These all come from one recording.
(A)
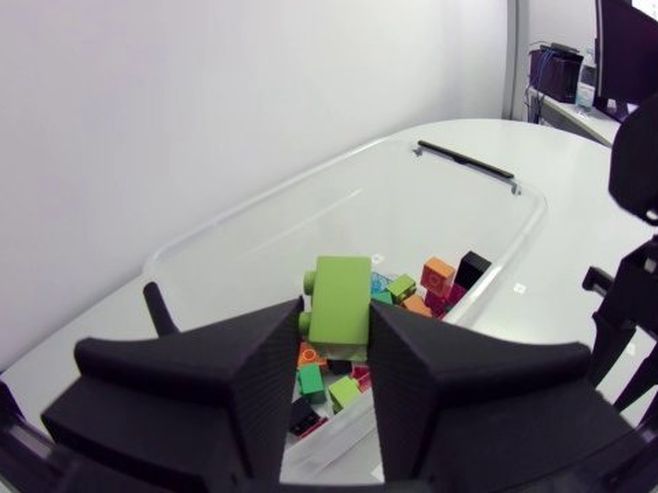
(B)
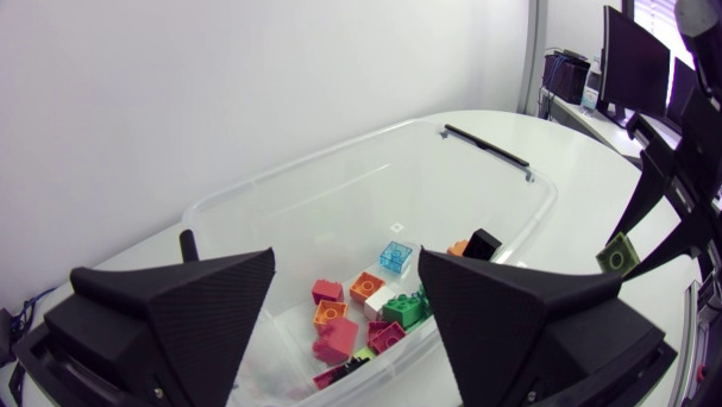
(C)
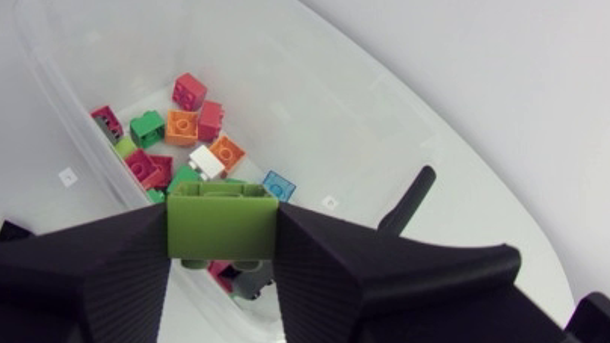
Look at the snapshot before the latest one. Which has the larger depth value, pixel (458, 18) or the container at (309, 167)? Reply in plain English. It would be pixel (458, 18).
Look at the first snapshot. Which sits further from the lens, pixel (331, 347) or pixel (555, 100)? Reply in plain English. Pixel (555, 100) is more distant.
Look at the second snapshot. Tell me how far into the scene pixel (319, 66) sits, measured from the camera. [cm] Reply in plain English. Depth: 49.1 centimeters.
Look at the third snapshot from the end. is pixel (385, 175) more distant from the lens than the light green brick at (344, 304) Yep
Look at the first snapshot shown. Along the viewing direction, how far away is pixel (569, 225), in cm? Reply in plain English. Somewhere near 42.5 centimeters.
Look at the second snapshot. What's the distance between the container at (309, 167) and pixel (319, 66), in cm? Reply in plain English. I'd say 34.7 centimeters.
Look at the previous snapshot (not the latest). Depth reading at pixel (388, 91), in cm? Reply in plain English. 64.7 centimeters or so.
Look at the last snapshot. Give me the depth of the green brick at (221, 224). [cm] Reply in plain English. Estimated at 9.5 centimeters.
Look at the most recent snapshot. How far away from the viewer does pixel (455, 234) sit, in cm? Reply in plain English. 43.7 centimeters.
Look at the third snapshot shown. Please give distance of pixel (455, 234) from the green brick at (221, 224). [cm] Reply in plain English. Roughly 42.0 centimeters in a straight line.
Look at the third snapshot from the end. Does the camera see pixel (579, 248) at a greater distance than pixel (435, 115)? Nope
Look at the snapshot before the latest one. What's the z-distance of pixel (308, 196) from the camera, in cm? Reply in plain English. I'd estimate 25.7 centimeters.
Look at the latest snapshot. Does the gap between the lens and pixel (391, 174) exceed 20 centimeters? Yep
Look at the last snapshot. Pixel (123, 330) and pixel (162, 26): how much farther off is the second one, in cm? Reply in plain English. 23.3 centimeters, approximately.
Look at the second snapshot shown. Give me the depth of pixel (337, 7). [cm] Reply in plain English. About 44.0 centimeters.
